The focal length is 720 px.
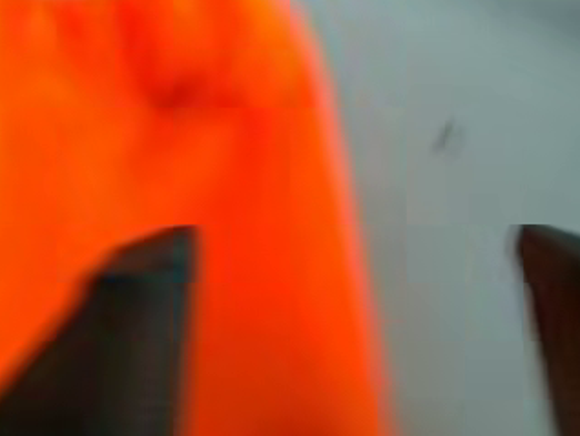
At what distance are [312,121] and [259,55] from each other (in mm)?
23

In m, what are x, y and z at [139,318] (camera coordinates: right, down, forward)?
(-0.016, 0.010, 0.075)

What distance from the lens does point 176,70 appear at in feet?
0.60

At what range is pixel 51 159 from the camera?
0.562 feet

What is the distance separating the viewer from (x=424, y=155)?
19.8 cm

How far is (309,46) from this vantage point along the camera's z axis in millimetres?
219

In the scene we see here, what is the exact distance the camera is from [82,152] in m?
0.17

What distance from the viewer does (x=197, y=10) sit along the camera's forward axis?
0.19m

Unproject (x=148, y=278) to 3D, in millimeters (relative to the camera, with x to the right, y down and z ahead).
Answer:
(-16, 7, 82)

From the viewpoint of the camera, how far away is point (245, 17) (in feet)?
0.61

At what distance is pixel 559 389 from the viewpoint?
8.7 cm

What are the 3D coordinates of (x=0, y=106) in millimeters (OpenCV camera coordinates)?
(-71, -27, 175)

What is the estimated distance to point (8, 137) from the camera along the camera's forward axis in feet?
0.56
